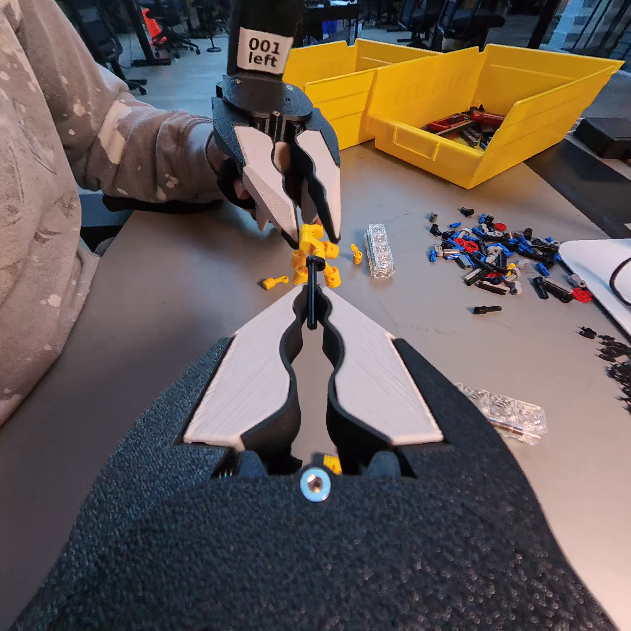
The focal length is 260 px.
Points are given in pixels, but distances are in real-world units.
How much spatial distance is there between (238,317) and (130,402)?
103 millimetres

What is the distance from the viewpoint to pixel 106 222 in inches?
15.73

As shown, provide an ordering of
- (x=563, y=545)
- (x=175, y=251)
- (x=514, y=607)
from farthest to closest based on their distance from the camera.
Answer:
(x=175, y=251)
(x=563, y=545)
(x=514, y=607)

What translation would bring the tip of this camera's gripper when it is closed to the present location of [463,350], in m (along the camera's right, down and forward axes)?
(0.121, 0.043, 0.065)

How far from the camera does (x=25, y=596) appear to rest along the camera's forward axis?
13.6 centimetres

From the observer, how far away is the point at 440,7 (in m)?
3.036

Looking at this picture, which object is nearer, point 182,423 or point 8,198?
point 182,423

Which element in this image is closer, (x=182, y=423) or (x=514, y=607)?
(x=514, y=607)

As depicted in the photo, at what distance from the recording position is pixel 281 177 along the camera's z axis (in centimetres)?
18.3

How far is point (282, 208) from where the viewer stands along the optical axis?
0.175 metres

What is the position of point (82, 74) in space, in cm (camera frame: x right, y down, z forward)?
(-23.7, -24.5, 26.9)

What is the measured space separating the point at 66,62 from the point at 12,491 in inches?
14.59

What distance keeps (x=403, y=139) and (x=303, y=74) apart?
0.290 m

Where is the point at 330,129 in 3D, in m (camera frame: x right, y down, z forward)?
(0.012, -0.156, 0.221)

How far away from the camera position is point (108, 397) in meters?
0.200

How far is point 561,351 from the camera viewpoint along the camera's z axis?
21.5 cm

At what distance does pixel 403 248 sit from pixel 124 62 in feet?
18.872

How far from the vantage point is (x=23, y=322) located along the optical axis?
7.96 inches

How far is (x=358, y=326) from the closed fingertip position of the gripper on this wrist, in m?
0.056

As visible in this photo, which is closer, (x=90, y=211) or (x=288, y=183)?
(x=288, y=183)

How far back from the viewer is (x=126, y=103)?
317mm

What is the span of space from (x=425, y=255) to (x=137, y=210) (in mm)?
377

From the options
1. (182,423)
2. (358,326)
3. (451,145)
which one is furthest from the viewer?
(451,145)

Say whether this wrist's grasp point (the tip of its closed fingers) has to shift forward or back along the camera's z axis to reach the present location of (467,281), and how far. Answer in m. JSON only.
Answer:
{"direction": "forward", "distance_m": 0.111}

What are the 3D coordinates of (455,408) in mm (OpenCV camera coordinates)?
(38, 25, 72)

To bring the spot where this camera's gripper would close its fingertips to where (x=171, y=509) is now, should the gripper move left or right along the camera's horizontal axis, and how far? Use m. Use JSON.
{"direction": "left", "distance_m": 0.026}

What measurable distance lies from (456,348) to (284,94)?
9.98 inches
